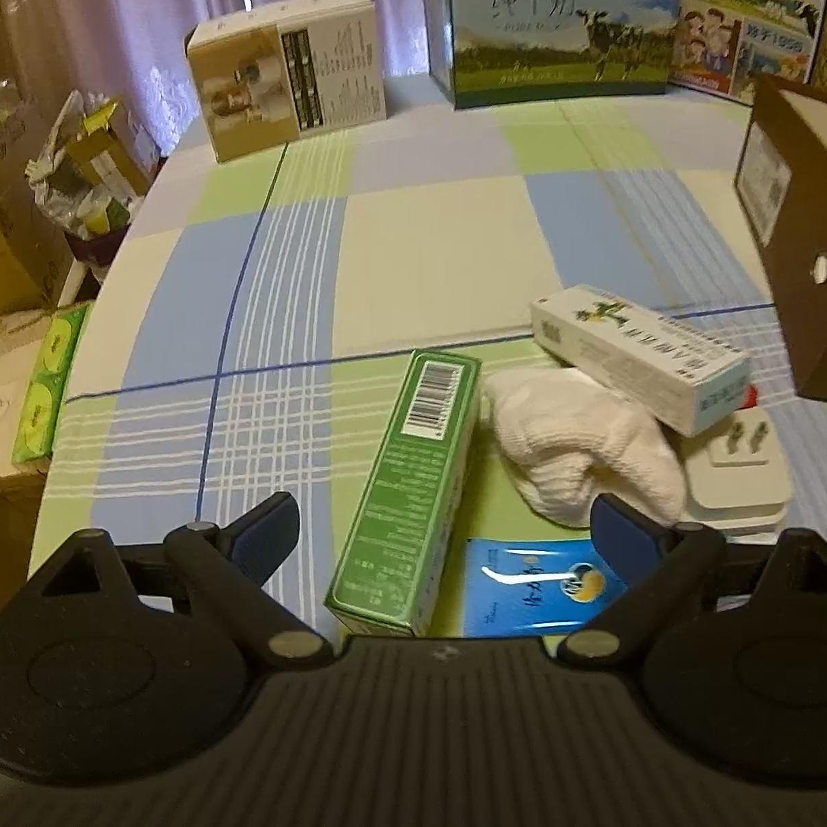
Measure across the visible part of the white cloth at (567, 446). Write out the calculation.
Physical size ≈ 6.9 cm
Opposite edges: (501, 450), (666, 442)
Apparent size = √((666 - 501)² + (450 - 442)²) = 165 px
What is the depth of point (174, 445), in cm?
25.5
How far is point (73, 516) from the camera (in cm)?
22.7
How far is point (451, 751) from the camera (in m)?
0.043
